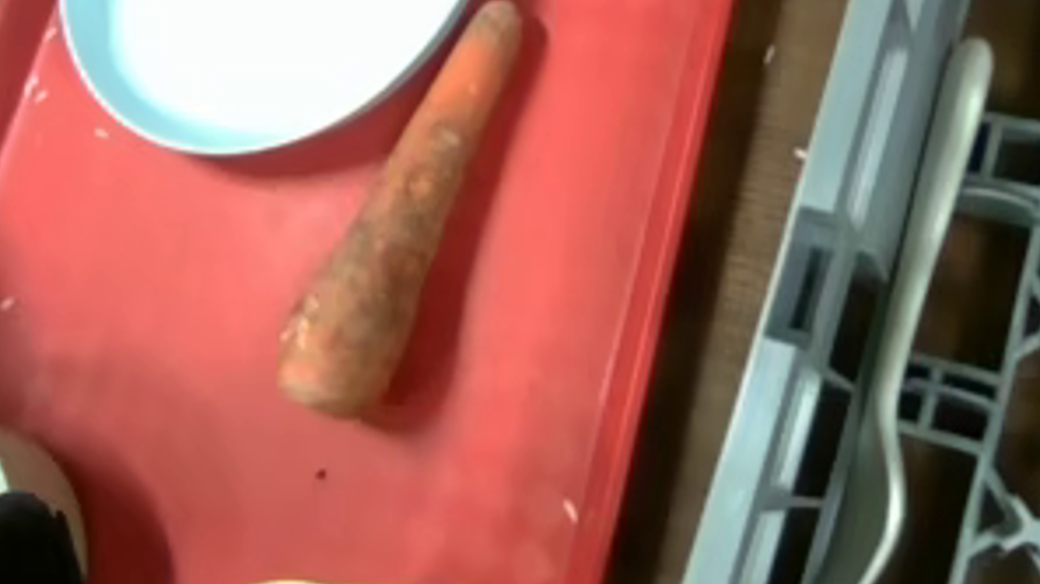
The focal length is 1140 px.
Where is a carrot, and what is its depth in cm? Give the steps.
Pixel: (351, 316)
Edges: (312, 404), (512, 4)
Apparent size = √((512 - 312)² + (404 - 4)²) = 447 px
Actual size ≈ 14.2 cm
Depth = focal length · actual size / apparent size = 1140 · 14.2 / 447 = 36.2 cm
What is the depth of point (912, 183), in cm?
30.7
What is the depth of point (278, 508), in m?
0.369
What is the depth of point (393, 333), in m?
0.350
